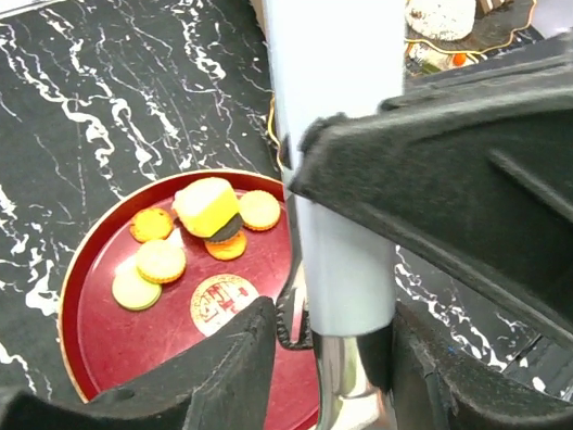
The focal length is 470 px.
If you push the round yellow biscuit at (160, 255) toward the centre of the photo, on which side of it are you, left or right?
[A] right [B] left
[B] left
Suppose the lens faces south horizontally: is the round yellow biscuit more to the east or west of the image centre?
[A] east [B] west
[A] east
